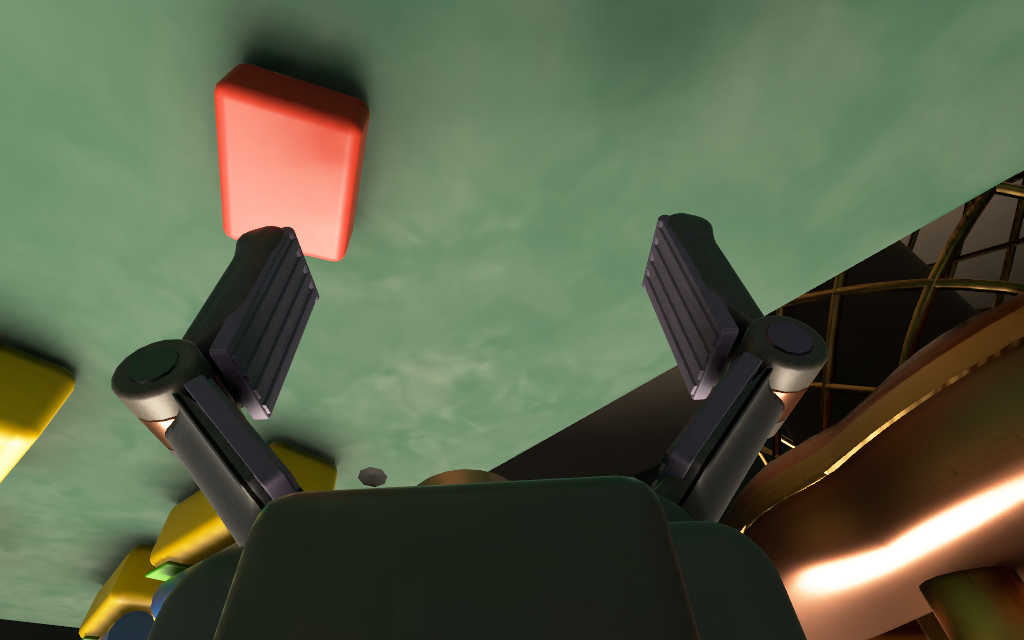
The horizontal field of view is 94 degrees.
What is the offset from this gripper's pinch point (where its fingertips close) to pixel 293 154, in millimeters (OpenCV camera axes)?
(-56, -31, 8)

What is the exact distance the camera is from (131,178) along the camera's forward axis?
0.168 meters

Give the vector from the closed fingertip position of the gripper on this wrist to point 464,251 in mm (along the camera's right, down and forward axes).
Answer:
(-11, -10, 63)

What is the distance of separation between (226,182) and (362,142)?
4.4 centimetres

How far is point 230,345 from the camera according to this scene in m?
0.095

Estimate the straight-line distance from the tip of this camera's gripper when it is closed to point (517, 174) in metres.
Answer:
0.055

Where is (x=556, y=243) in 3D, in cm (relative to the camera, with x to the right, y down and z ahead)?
(1.8, -3.2, 19.8)

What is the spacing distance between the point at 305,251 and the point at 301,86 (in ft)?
0.173

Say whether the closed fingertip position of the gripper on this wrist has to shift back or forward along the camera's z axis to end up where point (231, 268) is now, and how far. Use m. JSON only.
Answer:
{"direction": "back", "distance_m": 0.023}

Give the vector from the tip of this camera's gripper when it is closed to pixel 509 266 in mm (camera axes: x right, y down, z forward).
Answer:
(8, -5, 70)

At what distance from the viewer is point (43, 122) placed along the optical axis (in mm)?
153

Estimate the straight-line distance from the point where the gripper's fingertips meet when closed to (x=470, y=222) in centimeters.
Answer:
5.8

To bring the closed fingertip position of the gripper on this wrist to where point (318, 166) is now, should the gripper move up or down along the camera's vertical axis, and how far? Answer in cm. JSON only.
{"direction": "up", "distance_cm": 2.9}

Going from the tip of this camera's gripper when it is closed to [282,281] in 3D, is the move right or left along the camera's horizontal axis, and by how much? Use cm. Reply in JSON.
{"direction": "left", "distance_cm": 4.8}

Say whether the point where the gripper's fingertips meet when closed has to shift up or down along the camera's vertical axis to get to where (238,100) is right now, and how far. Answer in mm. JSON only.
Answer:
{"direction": "up", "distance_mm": 42}

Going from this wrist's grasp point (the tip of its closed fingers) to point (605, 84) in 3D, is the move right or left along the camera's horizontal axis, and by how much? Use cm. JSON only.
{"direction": "right", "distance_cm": 3.9}

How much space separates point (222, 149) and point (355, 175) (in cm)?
3.8

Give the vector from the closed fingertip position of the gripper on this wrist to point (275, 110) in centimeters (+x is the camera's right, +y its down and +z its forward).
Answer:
(-5.7, -4.1, -0.1)

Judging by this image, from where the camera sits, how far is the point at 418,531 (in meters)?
0.034

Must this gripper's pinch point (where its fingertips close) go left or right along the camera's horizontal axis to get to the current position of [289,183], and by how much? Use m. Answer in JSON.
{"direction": "left", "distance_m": 0.061}
